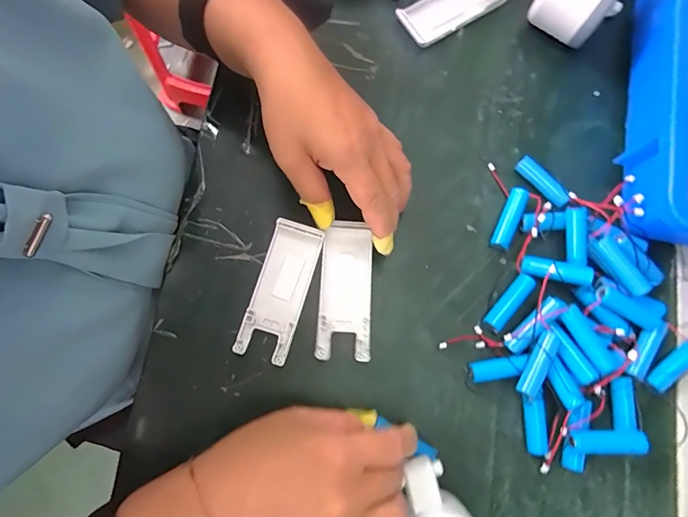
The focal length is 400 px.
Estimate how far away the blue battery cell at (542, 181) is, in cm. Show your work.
Edges: (519, 160), (567, 203)
Real span ~ 5.3 cm
Span in the image = sqrt((567 - 519)**2 + (203 - 160)**2) = 64 px
Depth = focal length * real span / span in the image = 400 * 5.3 / 64 = 33.1 cm
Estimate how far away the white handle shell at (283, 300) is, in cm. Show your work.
Edges: (287, 219), (241, 355)
Real span ~ 11.1 cm
Span in the image = sqrt((287 - 241)**2 + (355 - 219)**2) = 144 px
Depth = focal length * real span / span in the image = 400 * 11.1 / 144 = 30.8 cm
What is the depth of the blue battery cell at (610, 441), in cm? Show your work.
Edges: (571, 442), (649, 443)
Real span ~ 5.5 cm
Span in the image = sqrt((649 - 571)**2 + (443 - 442)**2) = 78 px
Depth = focal length * real span / span in the image = 400 * 5.5 / 78 = 28.2 cm
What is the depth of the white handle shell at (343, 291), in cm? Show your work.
Edges: (335, 220), (329, 358)
Real span ~ 10.7 cm
Span in the image = sqrt((335 - 329)**2 + (358 - 220)**2) = 138 px
Depth = focal length * real span / span in the image = 400 * 10.7 / 138 = 31.0 cm
